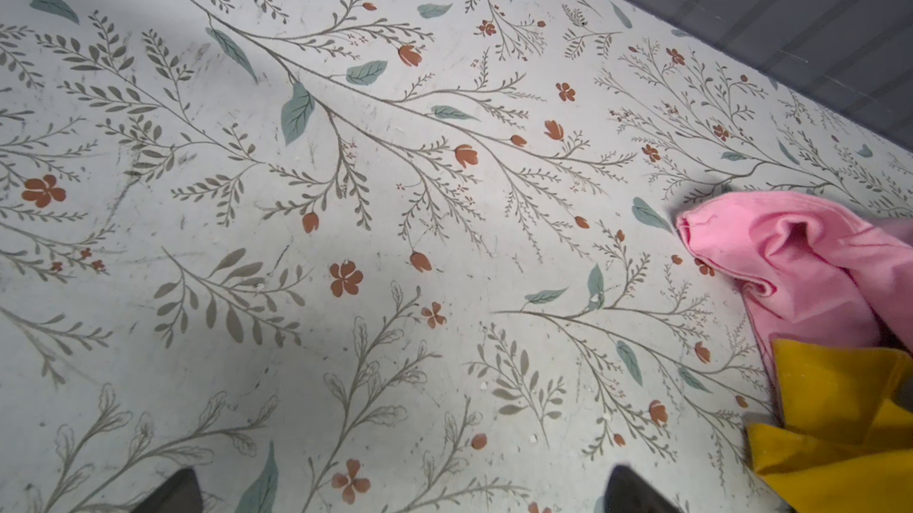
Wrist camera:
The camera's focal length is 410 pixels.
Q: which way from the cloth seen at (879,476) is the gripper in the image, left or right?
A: Left.
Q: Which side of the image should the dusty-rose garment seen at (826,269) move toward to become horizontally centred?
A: Left.
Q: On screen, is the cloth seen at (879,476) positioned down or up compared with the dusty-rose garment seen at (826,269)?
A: Down.
